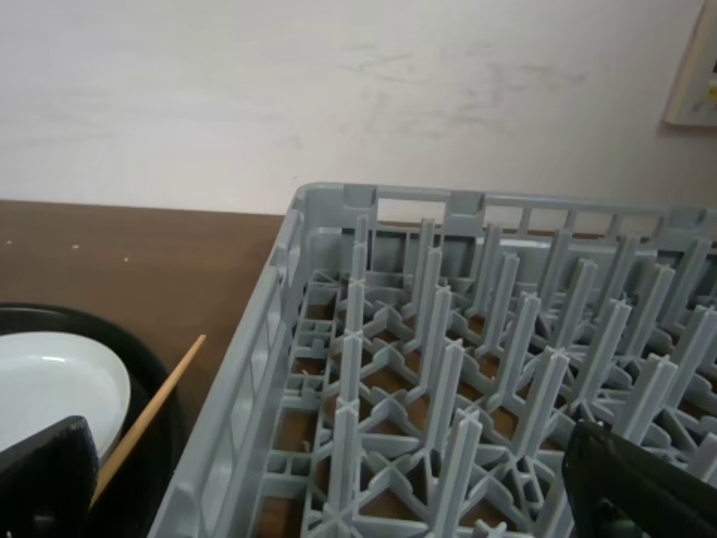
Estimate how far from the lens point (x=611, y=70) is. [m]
~0.541 m.

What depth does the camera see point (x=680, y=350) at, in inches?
~13.5 in.

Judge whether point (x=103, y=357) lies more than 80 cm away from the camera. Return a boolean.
False

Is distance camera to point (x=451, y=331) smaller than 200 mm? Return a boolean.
False

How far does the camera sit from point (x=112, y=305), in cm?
~42.6 cm.

